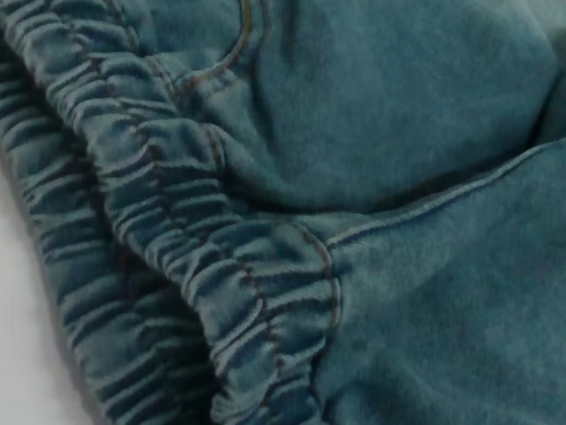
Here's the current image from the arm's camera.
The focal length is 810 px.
Relative to the camera, the surface at <104, 233> sits at a depth of 9 in.
The scene depth at the surface at <255, 316> is 9 in.
Taking the surface at <309, 315> as the reference, the surface at <484, 224> is farther away by 3 in.
Ranking the surface at <276, 300> and the surface at <458, 108> by depth, the farther comes out as the surface at <458, 108>.
Along the camera's viewing axis, the surface at <346, 324> is 10 in out.
The distance from the surface at <276, 300> to the surface at <458, 108> is 6 in.
The distance separating the surface at <255, 316> and the surface at <104, 233> is roughly 2 in.
